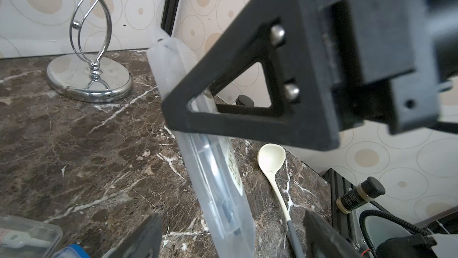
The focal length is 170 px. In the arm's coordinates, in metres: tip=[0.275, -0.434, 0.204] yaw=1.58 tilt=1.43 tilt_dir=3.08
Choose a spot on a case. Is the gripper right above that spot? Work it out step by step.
Case: pixel (214, 179)
Going straight down, the gripper lands at: (232, 222)
Offset right in the image ≈ -0.015 m
Offset up in the image ≈ 0.016 m
Image right, in the arm's axes = (cos(yaw), sin(yaw)) = (cos(1.58), sin(1.58)) = (-0.009, 1.000)
Image up, in the arm's axes = (-sin(yaw), cos(yaw)) = (-1.000, -0.009)
Move = offset right × image right + offset up × image up = -0.015 × (-0.009, 1.000) + 0.016 × (-1.000, -0.009) = (-0.016, -0.015) m
Target = tip + move = (0.275, -0.434) + (-0.016, -0.015) = (0.259, -0.449) m
Length of the move = √((-0.016)² + (-0.015)²) = 0.022 m
Lined up (within 0.02 m)? 0.022 ≥ 0.02, so no
